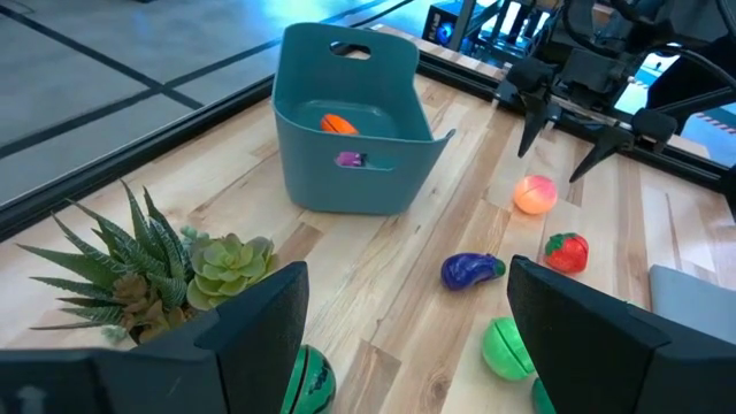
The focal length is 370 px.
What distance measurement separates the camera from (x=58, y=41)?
224.4 cm

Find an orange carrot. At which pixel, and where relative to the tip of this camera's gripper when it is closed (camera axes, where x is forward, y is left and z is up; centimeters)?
[337,122], offset (40.2, 5.7, 14.0)

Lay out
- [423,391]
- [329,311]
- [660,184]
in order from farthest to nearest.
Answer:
[660,184]
[329,311]
[423,391]

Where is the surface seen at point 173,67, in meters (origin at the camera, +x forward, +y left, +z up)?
(2.284, 1.227, 0.888)

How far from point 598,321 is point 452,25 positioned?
277.9cm

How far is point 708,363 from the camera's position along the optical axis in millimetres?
48

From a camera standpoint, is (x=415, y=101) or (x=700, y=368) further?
(x=415, y=101)

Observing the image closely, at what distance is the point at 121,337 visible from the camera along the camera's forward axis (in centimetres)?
28.9

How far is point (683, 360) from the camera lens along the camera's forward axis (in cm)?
5.3

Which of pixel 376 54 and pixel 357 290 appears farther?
pixel 376 54

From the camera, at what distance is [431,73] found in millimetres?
749

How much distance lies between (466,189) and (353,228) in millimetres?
182

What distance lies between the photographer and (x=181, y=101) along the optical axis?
2.04 metres

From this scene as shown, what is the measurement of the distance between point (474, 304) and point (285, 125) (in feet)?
0.83

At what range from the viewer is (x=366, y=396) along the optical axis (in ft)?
0.97

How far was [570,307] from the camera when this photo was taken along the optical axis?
0.08m

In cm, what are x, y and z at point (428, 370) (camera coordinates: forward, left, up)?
(32.0, -4.9, -13.8)

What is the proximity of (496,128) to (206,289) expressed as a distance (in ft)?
1.81
